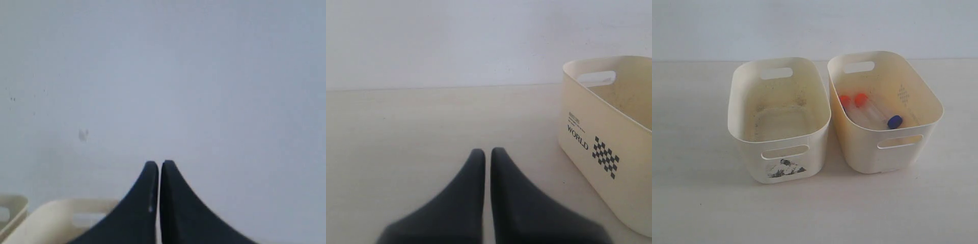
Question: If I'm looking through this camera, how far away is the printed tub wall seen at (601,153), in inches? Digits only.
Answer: 12.8

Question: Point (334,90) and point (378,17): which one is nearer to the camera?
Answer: point (378,17)

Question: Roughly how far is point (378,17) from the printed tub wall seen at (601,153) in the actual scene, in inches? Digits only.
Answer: 21.9

